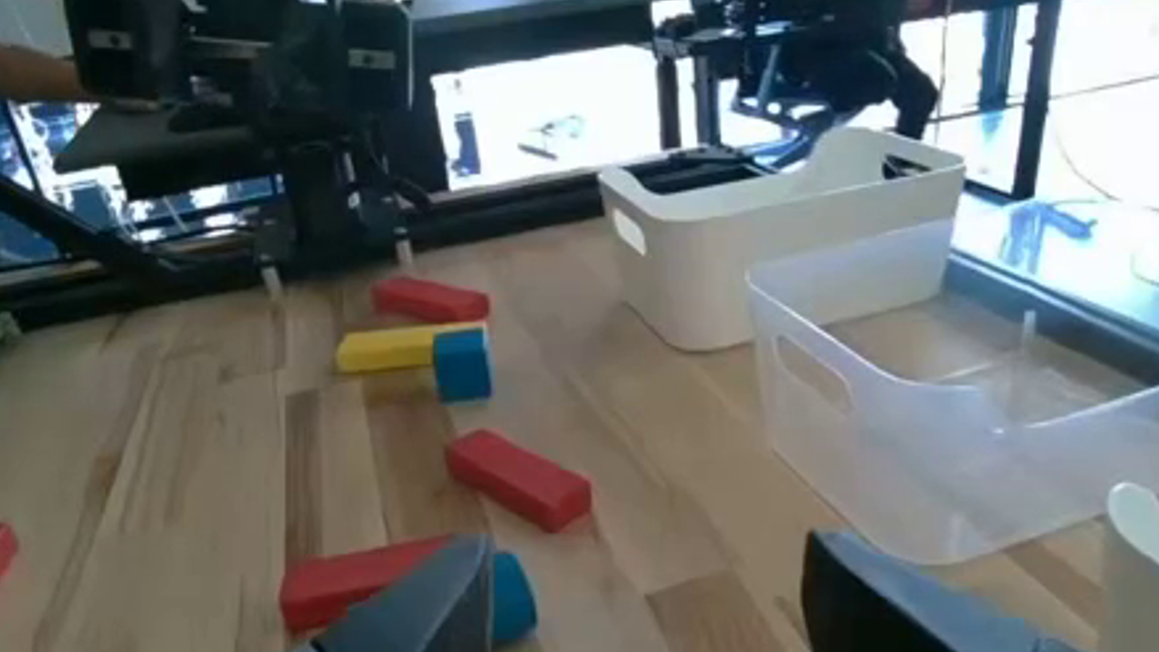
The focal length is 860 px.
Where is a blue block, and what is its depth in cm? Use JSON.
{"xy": [458, 347], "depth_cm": 47.4}
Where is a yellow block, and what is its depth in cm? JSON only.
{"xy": [386, 349], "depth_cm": 51.6}
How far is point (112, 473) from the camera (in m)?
0.45
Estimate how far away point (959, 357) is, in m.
0.46
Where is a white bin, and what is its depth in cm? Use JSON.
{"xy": [967, 452], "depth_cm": 29.2}
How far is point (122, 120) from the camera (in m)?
1.09
